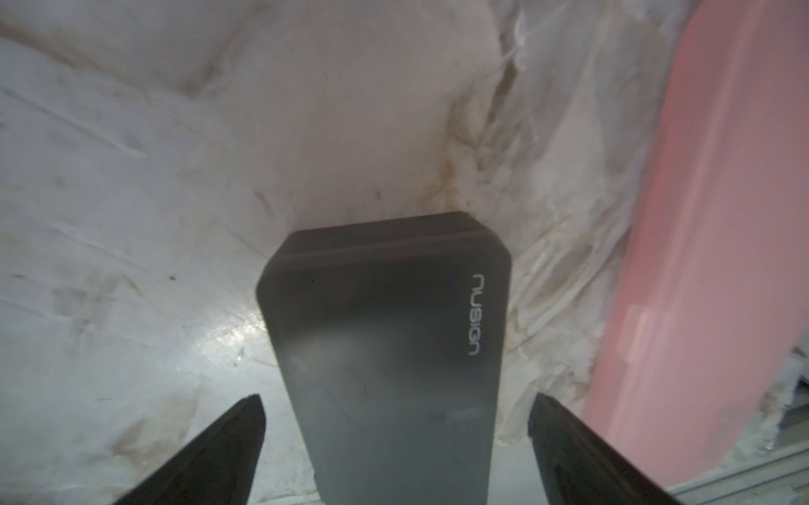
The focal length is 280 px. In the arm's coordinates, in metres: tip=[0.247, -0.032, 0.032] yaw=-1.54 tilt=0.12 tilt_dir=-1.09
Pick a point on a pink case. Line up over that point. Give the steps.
Pink case: at (709, 316)
Where the gripper would land: (400, 412)
Error right in the image ≈ 0.118 m
Error up in the image ≈ 0.020 m
Image right, in the arm's axes = (cos(yaw), sin(yaw)) = (cos(-1.54), sin(-1.54)) = (0.031, -1.000)
Image up, in the arm's axes = (-sin(yaw), cos(yaw)) = (1.000, 0.031)
Move = error right × image right + error up × image up = 0.118 × (0.031, -1.000) + 0.020 × (1.000, 0.031) = (0.024, -0.117) m
Goal = tip + move = (0.247, -0.032) + (0.024, -0.117) = (0.271, -0.149) m
Length of the move = √(0.024² + (-0.117)²) = 0.119 m
Lined up before moving (within 0.02 m)? 0.119 ≥ 0.02, so no
